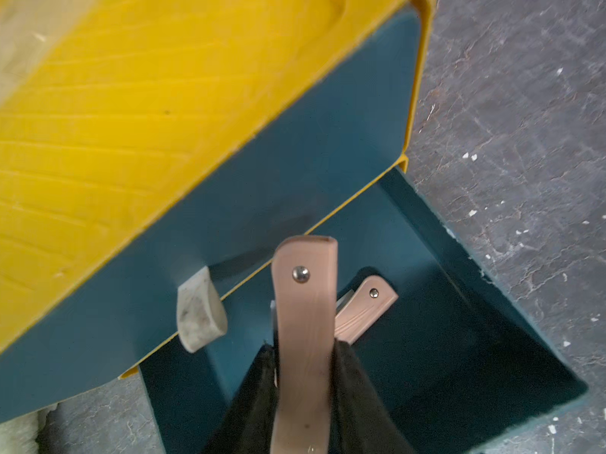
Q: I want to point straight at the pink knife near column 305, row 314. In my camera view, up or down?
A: From the wrist cam's viewpoint, getting the tool on the pink knife near column 305, row 314 means going up.
